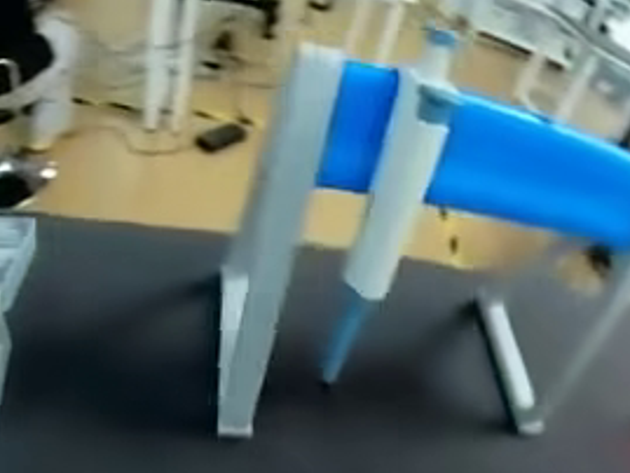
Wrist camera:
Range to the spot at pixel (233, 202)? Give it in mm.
1708 millimeters

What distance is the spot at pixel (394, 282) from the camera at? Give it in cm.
52 centimeters

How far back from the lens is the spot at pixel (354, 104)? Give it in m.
0.25 meters

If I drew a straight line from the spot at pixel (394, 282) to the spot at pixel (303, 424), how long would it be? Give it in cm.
20 centimeters

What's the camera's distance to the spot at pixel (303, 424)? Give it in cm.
38 centimeters

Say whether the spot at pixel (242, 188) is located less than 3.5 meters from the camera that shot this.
Yep

